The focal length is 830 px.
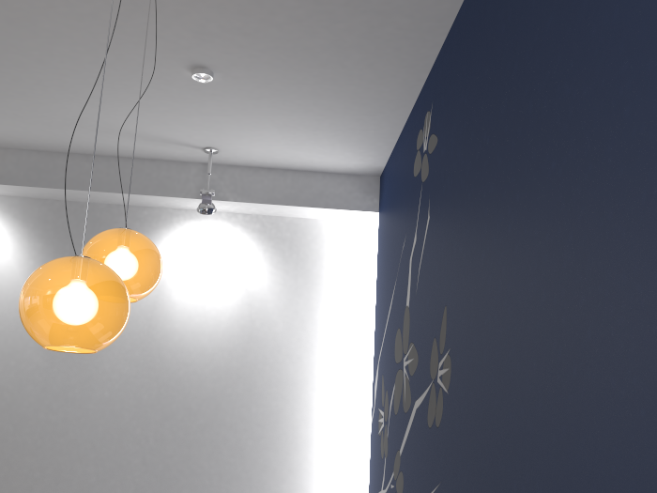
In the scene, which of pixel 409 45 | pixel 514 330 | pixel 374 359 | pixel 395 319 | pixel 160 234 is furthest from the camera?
pixel 160 234

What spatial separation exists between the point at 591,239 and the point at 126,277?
1.90 metres

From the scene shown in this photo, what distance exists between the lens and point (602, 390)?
2219mm

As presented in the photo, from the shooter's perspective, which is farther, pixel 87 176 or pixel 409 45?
pixel 87 176

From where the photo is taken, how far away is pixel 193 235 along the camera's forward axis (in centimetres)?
677

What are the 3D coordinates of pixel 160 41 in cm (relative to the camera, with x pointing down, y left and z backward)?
(-116, 95, -473)

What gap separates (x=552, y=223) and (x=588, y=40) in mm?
568

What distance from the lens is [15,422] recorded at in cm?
626

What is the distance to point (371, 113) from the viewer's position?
5.56 meters

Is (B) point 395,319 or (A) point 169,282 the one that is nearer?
(B) point 395,319

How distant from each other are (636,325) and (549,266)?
651mm

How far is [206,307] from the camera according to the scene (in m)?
6.63

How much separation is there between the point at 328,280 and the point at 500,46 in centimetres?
357

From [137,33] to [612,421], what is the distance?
349 cm

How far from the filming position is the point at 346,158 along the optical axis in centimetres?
637

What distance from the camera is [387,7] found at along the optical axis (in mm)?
4298

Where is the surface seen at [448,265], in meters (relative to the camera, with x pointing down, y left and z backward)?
(0.09, -0.58, -4.11)

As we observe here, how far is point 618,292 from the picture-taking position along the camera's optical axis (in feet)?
7.11

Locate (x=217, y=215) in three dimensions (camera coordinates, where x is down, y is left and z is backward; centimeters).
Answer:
(-25, 92, -683)

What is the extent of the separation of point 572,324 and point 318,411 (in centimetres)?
426

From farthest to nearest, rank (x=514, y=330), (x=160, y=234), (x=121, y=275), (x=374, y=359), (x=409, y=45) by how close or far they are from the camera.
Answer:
(x=160, y=234), (x=374, y=359), (x=409, y=45), (x=121, y=275), (x=514, y=330)

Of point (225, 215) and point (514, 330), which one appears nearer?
point (514, 330)

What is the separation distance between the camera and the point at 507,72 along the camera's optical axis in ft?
11.0
